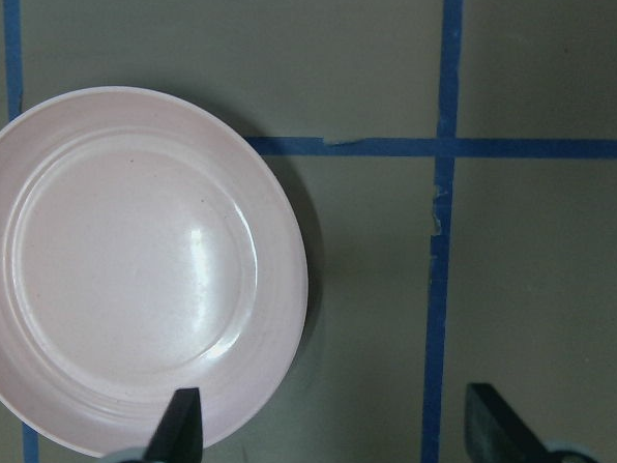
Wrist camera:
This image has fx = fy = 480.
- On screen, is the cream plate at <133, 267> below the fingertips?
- No.
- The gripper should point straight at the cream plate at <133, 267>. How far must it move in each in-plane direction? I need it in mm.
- Lining the jaws up with the cream plate at <133, 267> requires a translation of 104mm left and 23mm up.
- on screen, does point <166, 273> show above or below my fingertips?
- In the shot, point <166, 273> is above the fingertips.
